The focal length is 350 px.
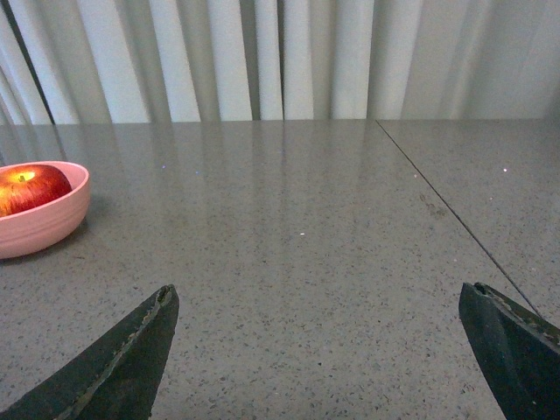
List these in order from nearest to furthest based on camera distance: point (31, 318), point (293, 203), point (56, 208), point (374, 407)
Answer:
point (374, 407), point (31, 318), point (56, 208), point (293, 203)

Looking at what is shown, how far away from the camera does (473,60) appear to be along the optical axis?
70.2cm

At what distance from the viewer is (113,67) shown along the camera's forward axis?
68.3cm

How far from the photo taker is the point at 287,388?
0.210 metres

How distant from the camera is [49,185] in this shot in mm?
341

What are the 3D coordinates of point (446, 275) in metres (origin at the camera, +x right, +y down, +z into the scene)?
(0.143, 0.052, 0.298)

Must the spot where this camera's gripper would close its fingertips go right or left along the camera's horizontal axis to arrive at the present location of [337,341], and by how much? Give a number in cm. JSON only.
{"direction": "right", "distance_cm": 3.1}

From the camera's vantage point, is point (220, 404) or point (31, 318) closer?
point (220, 404)

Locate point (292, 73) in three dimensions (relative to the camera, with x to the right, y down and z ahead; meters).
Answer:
(0.024, -0.277, 0.682)

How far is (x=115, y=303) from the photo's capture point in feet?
0.896

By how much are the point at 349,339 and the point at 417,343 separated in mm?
46

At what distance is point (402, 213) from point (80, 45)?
69.2 centimetres

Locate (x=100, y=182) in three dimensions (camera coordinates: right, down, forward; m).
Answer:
(-0.245, -0.043, 0.471)

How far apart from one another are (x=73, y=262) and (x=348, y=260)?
252mm

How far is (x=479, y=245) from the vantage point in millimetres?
335

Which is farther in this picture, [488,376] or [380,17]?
[380,17]

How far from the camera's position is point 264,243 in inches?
13.40

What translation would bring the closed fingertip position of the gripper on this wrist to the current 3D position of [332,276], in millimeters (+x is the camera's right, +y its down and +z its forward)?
(36, 31, 196)

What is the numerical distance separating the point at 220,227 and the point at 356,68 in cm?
48.4

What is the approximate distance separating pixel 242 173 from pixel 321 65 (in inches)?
13.58

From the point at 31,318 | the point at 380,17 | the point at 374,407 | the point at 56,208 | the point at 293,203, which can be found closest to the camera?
the point at 374,407

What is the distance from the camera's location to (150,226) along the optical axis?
14.64 inches

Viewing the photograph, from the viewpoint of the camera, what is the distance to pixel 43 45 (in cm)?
66.1

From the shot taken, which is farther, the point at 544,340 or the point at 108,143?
the point at 108,143

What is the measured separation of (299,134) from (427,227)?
1.116 ft

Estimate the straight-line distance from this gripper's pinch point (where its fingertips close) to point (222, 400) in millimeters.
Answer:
142

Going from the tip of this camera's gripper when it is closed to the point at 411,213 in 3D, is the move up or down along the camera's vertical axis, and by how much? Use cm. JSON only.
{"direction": "up", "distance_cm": 2.4}
